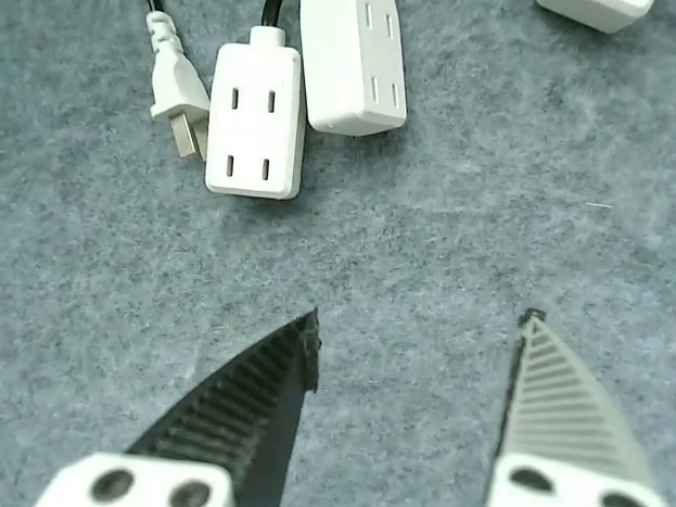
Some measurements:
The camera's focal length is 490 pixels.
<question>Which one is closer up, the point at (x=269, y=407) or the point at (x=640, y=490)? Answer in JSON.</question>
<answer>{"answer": "point at (x=640, y=490)"}</answer>
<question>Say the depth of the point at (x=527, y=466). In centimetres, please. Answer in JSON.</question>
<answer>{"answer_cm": 7.5}</answer>
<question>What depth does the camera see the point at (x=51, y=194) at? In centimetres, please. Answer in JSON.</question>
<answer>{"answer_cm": 19.2}</answer>
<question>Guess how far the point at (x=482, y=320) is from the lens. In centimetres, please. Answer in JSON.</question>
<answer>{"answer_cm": 17.8}</answer>
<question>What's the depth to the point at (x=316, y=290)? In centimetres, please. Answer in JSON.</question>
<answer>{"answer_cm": 18.4}</answer>
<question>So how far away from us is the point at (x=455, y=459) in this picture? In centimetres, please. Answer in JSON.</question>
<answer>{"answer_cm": 18.7}</answer>
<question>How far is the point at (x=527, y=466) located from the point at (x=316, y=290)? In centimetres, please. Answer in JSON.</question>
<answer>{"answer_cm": 11.7}</answer>
